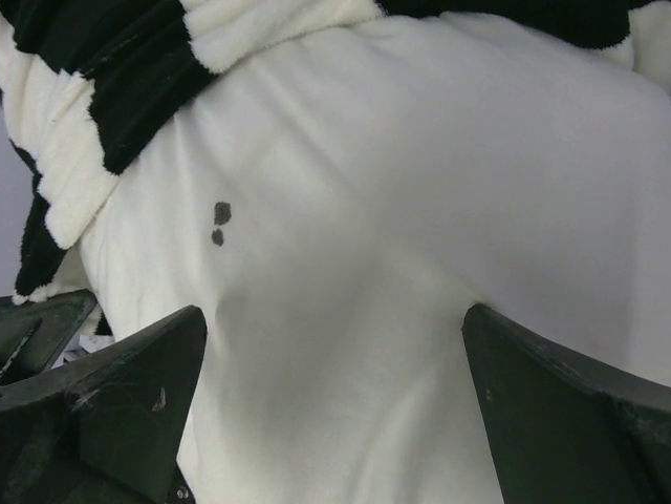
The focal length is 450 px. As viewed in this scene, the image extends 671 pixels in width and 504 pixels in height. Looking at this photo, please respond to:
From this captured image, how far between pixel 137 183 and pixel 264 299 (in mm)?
97

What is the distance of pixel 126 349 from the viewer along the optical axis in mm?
101

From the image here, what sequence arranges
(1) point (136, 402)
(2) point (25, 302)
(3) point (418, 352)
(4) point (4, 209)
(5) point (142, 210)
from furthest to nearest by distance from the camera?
(4) point (4, 209), (2) point (25, 302), (5) point (142, 210), (3) point (418, 352), (1) point (136, 402)

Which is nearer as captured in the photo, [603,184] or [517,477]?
[517,477]

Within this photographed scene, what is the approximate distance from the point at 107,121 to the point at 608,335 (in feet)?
0.77

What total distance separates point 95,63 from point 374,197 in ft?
0.53

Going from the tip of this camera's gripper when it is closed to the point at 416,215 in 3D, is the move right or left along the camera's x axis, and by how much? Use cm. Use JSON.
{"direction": "right", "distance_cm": 2.9}

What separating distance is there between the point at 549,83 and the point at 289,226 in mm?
112

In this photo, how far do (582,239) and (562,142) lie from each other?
0.04 metres

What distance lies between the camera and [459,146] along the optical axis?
0.544 ft

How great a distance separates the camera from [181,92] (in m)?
0.21

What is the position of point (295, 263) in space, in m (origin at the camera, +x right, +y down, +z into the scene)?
(-0.015, 0.004, 0.166)

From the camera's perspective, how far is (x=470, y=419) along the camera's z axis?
14.4cm

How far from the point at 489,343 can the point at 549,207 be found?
0.206 ft

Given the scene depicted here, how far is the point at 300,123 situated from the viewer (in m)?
0.18

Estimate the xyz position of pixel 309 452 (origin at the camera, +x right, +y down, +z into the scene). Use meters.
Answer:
(-0.009, 0.068, 0.153)

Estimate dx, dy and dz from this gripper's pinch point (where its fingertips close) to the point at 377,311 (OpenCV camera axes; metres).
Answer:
(0.015, 0.001, 0.009)

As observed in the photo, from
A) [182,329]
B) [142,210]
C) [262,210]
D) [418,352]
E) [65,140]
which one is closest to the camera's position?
[182,329]

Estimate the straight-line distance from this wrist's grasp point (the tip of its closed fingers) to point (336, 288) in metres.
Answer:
0.01

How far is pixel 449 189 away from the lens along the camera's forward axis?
163 mm

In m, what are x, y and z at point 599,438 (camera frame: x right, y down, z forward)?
(0.042, 0.030, 0.072)

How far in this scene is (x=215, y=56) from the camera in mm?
202

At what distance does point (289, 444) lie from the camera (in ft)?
0.51

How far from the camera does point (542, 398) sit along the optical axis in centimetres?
9.2

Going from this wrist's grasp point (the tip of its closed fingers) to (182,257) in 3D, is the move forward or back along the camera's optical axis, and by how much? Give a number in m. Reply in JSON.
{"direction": "forward", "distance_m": 0.038}

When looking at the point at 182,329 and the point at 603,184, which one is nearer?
the point at 182,329

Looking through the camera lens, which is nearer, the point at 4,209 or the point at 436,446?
the point at 436,446
